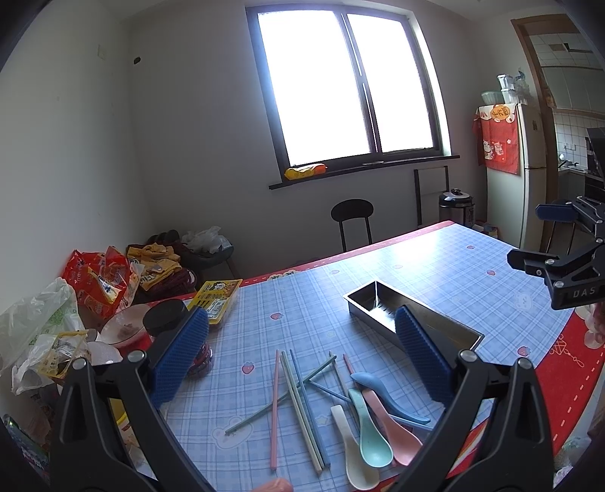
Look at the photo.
Which object has the greater depth, point (x=122, y=181) or point (x=372, y=145)?
Options: point (x=122, y=181) | point (x=372, y=145)
point (x=372, y=145)

Estimate how far point (x=372, y=145) lies from point (x=447, y=225) in the physical scene.
Options: 70.2 in | 128.4 in | 38.3 in
38.3 in

is the camera less than 20 in away from point (x=447, y=225)
Options: Yes | No
No

